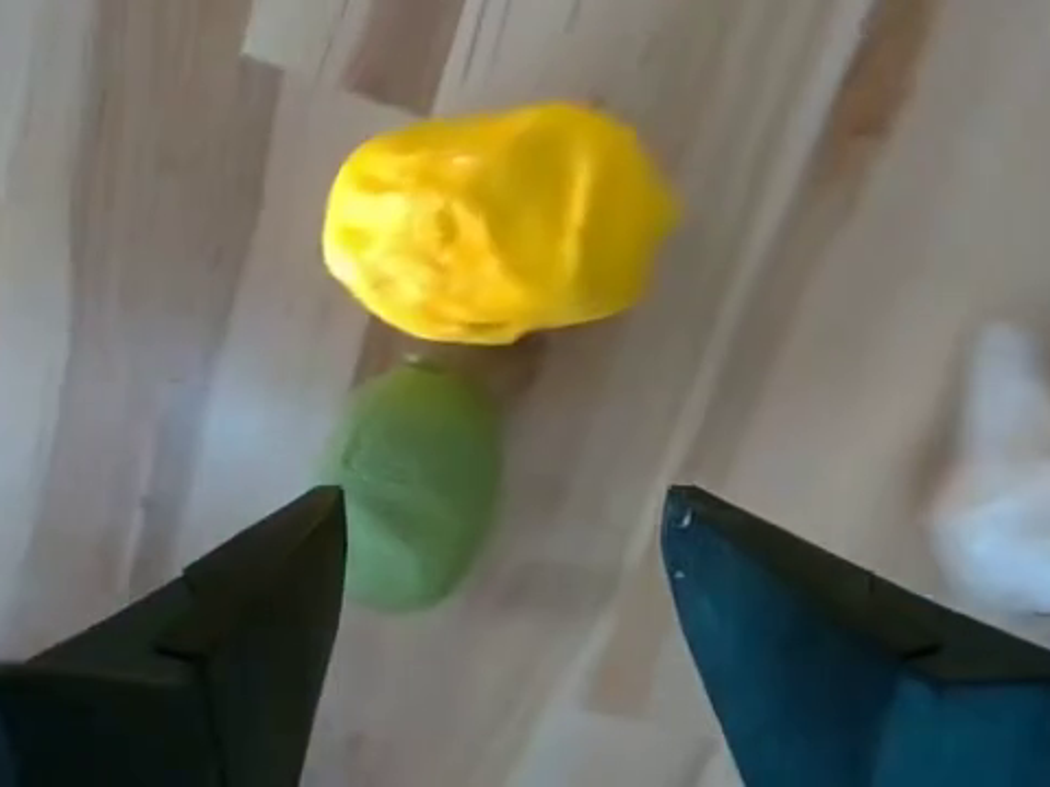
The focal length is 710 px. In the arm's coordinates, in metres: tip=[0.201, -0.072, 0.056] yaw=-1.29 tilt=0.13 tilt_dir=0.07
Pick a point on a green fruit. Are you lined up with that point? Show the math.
Green fruit: at (414, 510)
Spot straight below the gripper: (488, 431)
Error right in the picture ≈ -0.017 m
Error up in the picture ≈ -0.011 m
Picture right, in the arm's axes = (cos(yaw), sin(yaw)) = (cos(-1.29), sin(-1.29)) = (0.277, -0.961)
Picture up, in the arm's axes = (-sin(yaw), cos(yaw)) = (0.961, 0.277)
Move = error right * picture right + error up * picture up = -0.017 * (0.277, -0.961) + (-0.011) * (0.961, 0.277) = (-0.015, 0.013) m
Goal = tip + move = (0.201, -0.072) + (-0.015, 0.013) = (0.186, -0.059) m
Distance to move = sqrt((-0.015)^2 + 0.013^2) = 0.01985 m
Lined up (within 0.02 m)? 0.01985 < 0.02, so yes
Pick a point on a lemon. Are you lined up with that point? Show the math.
Lemon: at (495, 224)
Spot straight below the gripper: (488, 431)
Error right in the picture ≈ -0.002 m
Error up in the picture ≈ 0.045 m
Picture right, in the arm's axes = (cos(yaw), sin(yaw)) = (cos(-1.29), sin(-1.29)) = (0.277, -0.961)
Picture up, in the arm's axes = (-sin(yaw), cos(yaw)) = (0.961, 0.277)
Move = error right * picture right + error up * picture up = -0.002 * (0.277, -0.961) + 0.045 * (0.961, 0.277) = (0.043, 0.014) m
Goal = tip + move = (0.201, -0.072) + (0.043, 0.014) = (0.244, -0.058) m
Distance to move = sqrt(0.043^2 + 0.014^2) = 0.045 m
Lined up (within 0.02 m)? 0.045 >= 0.02, so no
